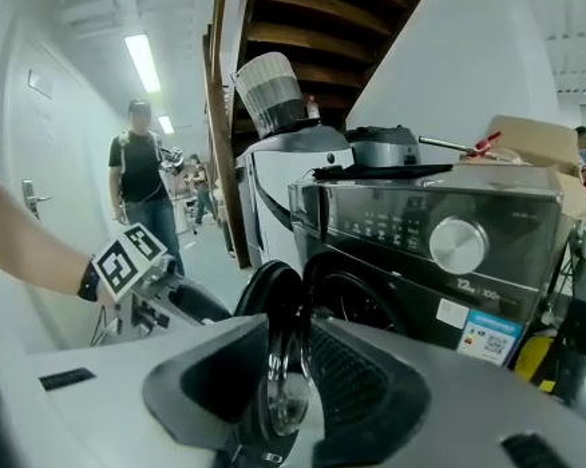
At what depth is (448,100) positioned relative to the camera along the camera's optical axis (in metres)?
1.117

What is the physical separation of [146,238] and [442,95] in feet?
6.344

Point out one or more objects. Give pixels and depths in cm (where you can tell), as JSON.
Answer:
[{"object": "dark grey washing machine", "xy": [436, 222], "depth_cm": 22.3}, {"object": "person", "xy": [139, 182]}, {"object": "marker cube", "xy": [129, 260], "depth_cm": 20.6}]

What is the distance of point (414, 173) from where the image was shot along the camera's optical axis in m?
0.365

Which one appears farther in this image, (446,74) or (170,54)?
(170,54)

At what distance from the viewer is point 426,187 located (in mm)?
230

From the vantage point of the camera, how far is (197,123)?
3722 mm

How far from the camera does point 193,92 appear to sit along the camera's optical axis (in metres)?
2.654

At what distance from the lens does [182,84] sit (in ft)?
7.683

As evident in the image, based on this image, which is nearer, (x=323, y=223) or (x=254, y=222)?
(x=323, y=223)

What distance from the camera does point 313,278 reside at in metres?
0.589

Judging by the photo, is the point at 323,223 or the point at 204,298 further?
the point at 323,223

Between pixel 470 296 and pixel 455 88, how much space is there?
5.625 ft

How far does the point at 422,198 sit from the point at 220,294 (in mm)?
1752

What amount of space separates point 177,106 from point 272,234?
356.6cm

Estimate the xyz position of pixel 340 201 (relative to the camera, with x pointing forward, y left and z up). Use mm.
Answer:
(384, -93, 63)

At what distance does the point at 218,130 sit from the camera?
161.3 cm

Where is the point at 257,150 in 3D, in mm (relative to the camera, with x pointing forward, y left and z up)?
(965, 181, 424)
